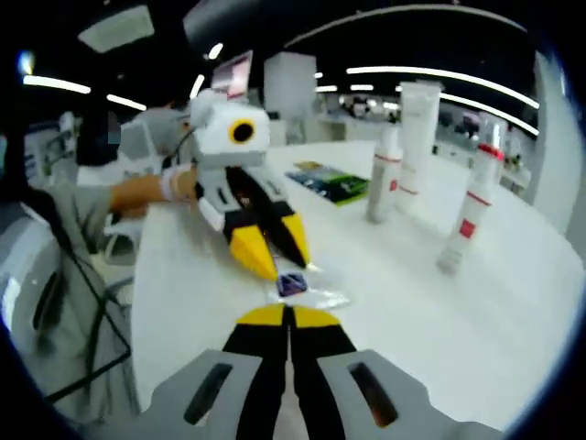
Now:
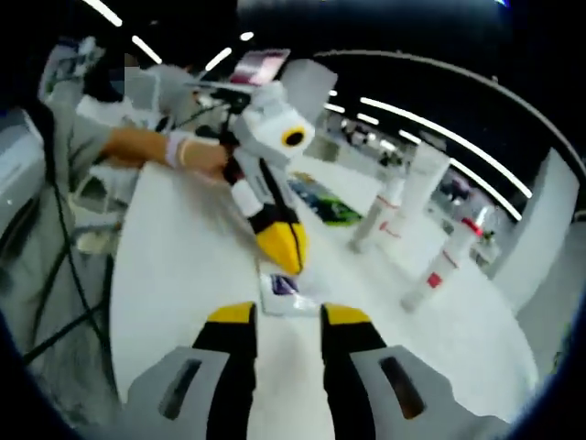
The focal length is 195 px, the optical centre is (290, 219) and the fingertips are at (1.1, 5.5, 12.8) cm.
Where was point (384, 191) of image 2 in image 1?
[378, 147]
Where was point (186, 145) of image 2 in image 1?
[177, 177]
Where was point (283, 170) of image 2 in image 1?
[264, 166]
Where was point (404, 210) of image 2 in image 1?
[410, 161]
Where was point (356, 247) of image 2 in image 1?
[374, 217]
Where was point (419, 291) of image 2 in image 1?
[452, 246]
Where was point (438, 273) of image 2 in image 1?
[468, 218]
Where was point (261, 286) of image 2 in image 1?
[267, 291]
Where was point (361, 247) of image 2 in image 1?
[379, 217]
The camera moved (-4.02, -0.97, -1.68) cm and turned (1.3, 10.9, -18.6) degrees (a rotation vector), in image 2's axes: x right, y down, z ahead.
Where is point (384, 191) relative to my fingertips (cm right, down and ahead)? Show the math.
Match in image 1: (378, 147)
Lens distortion: too large to triangulate
Estimated depth ≈ 22.7 cm
Right of the camera ≈ 12.0 cm
Down from the camera ≈ -3.6 cm
Offset = (right, down, depth) - fingertips = (12.0, -3.6, 22.7) - (1.1, 5.5, 12.8) = (10.9, -9.1, 9.9) cm
Between the fingers? no
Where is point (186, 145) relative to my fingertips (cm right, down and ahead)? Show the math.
Match in image 1: (177, 177)
Lens distortion: noticeable, but triangulation still works here
Corrected for the turn = (177, 177) rotated by (-1.3, -10.9, 18.6) degrees = (145, 132)
Parallax in x = 145 - 186 = -41 px
Pixels from centre = 145 - 290 = -145 px
Depth = (focal length · move right - pixels from centre · move ahead) / parallax = (195 · (-4.02) - (-145) · (-1.68)) / (-41) = (-783.9 - 243.6) / (-41) = -1027.5 / (-41) = 25.1 cm
Right of the camera ≈ -15.8 cm
Down from the camera ≈ -11.3 cm
Offset = (right, down, depth) - fingertips = (-15.8, -11.3, 25.1) - (1.1, 5.5, 12.8) = (-16.9, -16.8, 12.3) cm
Between the fingers? no
